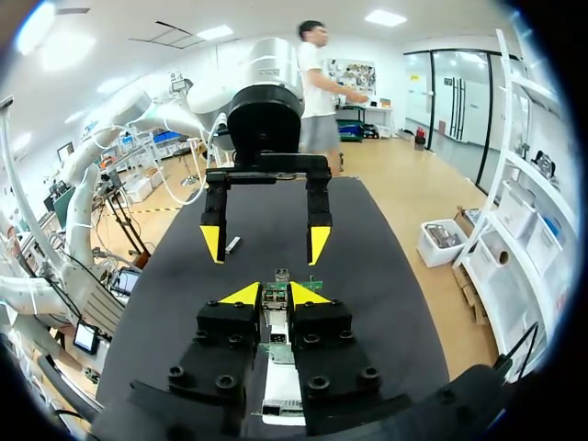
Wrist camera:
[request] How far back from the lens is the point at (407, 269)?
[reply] around 0.35 m
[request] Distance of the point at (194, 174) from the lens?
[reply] around 2.76 m
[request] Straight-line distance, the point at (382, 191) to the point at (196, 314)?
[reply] around 2.18 m
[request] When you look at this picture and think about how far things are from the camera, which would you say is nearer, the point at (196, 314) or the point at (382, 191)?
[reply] the point at (196, 314)
